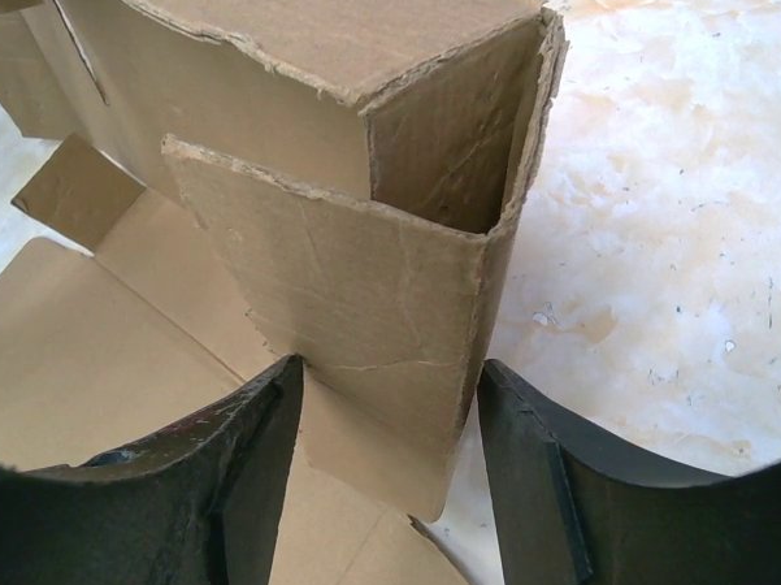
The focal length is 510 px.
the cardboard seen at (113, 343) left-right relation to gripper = left
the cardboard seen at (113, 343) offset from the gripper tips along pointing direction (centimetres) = 10.0
